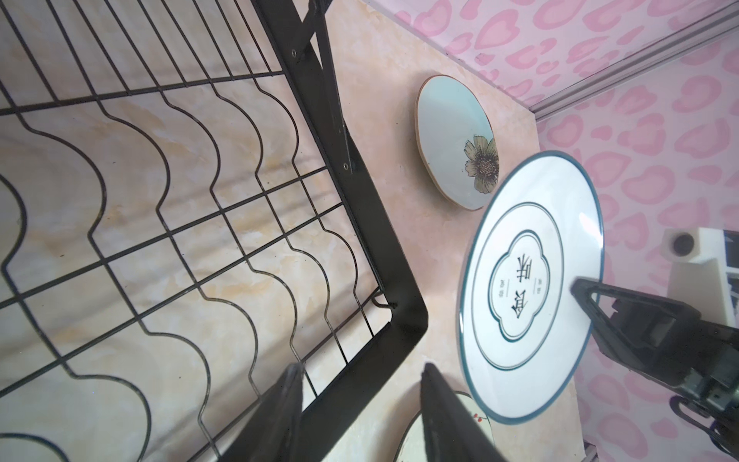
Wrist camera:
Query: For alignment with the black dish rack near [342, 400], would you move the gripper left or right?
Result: Left, judging by the image.
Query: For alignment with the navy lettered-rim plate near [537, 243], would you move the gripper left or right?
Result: Right, judging by the image.
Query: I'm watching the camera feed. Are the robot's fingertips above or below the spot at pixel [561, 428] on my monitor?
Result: The robot's fingertips appear above the spot at pixel [561, 428] in the picture.
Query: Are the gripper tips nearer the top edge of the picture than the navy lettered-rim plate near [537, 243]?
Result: No.
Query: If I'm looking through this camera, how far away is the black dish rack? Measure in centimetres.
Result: About 21.9 centimeters from the camera.
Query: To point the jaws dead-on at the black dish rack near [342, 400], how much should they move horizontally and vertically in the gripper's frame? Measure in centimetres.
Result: It's 1.6 centimeters to the left and 13.1 centimeters down.
